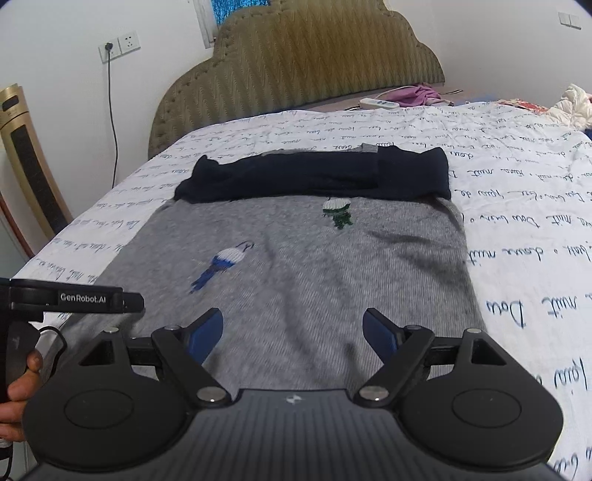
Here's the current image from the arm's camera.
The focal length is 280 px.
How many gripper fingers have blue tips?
Two gripper fingers have blue tips.
Find the distance between the script-printed bedspread @ [518, 207] and the camera. Give it in cm. Leave out the unit.
26.4
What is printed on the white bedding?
Black handwriting-style script
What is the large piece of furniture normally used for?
Sleeping
